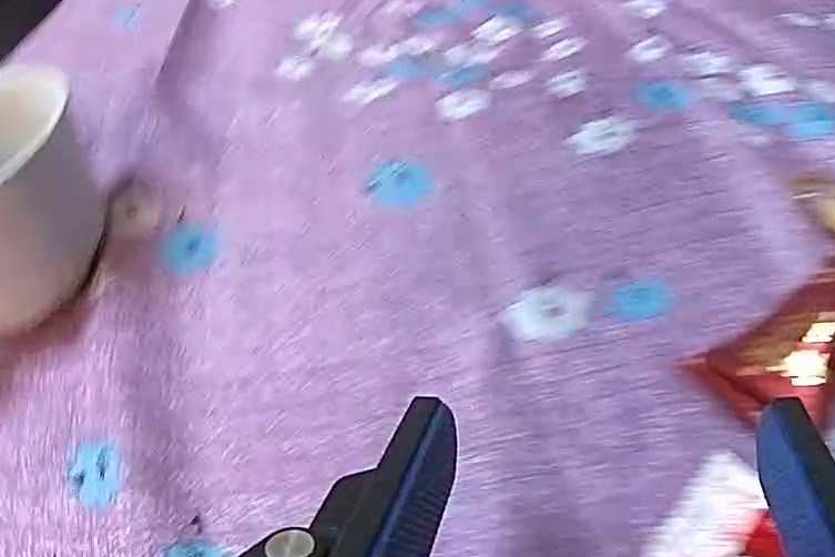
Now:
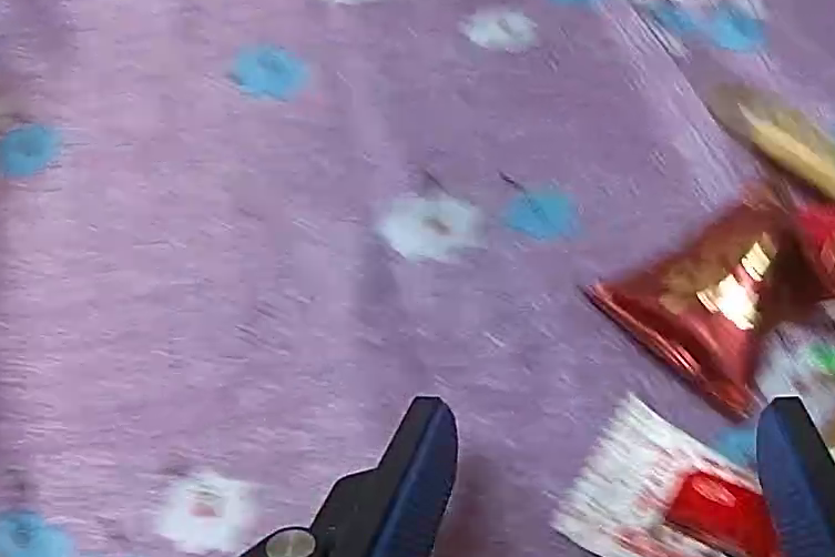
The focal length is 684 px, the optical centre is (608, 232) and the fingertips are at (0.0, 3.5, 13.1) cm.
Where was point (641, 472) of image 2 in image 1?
[723, 511]
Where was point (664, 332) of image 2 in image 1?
[751, 396]
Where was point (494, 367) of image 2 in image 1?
[603, 428]
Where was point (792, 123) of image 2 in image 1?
out of view
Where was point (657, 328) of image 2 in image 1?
[745, 394]
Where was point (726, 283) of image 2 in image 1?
[800, 348]
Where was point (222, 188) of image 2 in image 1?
[363, 281]
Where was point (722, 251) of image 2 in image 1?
[797, 321]
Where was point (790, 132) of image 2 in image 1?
out of view
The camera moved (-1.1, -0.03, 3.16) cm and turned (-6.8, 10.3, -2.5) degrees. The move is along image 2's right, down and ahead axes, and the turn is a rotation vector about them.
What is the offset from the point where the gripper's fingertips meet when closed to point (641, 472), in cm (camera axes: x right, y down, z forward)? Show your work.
In image 1: (723, 511)
Lens distortion: too large to triangulate
Estimated depth ≈ 14.7 cm
Right of the camera ≈ 0.7 cm
Down from the camera ≈ 5.4 cm
Offset = (right, down, depth) - fingertips = (0.7, 5.4, 14.7) - (0.0, 3.5, 13.1) = (0.7, 1.9, 1.6) cm
Between the fingers? no
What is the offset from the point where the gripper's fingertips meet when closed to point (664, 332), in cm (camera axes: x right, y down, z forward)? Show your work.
In image 1: (751, 396)
Lens distortion: too large to triangulate
Estimated depth ≈ 17.1 cm
Right of the camera = (x - centre x) * depth / focal length = (664 - 608) * 17.1 / 684 = 1.4 cm
Down from the camera = (y - centre y) * depth / focal length = (332 - 232) * 17.1 / 684 = 2.5 cm
Offset = (right, down, depth) - fingertips = (1.4, 2.5, 17.1) - (0.0, 3.5, 13.1) = (1.4, -1.0, 4.0) cm
Between the fingers? no
